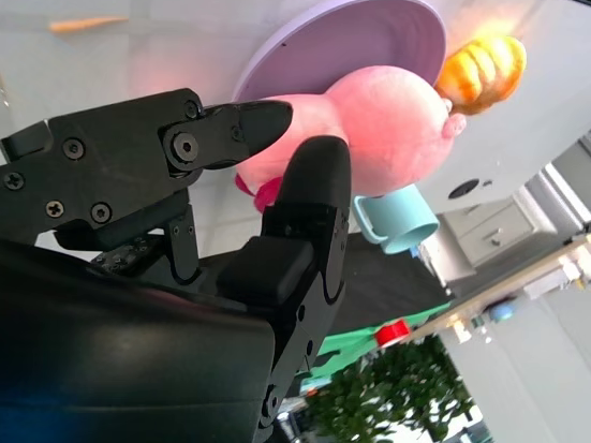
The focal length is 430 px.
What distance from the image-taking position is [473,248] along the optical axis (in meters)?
2.167

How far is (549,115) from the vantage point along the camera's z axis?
627mm

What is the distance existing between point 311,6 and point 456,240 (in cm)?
212.5

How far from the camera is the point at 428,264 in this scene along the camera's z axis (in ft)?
4.069

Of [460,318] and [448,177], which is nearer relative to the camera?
[448,177]

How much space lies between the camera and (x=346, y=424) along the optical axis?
3.705 m

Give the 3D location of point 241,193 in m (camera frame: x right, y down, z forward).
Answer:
(-0.060, -0.031, 0.472)

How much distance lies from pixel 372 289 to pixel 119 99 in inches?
35.58

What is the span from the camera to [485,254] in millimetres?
2121

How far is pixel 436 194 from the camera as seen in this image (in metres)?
0.717

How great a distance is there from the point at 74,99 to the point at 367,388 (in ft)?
13.371

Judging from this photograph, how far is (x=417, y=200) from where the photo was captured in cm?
52.9

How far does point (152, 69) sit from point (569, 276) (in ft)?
6.910

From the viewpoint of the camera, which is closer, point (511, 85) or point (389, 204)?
point (511, 85)

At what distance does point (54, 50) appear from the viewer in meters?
0.248

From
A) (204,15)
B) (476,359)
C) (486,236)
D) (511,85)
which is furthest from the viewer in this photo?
(476,359)

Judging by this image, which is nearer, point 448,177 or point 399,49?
point 399,49

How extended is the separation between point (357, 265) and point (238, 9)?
89.1 centimetres

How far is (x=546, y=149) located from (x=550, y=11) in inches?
15.81

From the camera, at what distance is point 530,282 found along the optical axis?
6.700 feet

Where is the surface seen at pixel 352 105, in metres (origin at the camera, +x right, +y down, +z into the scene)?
(0.042, -0.086, 0.315)

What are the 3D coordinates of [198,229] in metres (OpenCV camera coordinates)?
(-0.114, 0.009, 0.500)

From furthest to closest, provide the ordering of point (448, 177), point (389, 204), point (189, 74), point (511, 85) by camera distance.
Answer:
point (448, 177)
point (389, 204)
point (511, 85)
point (189, 74)
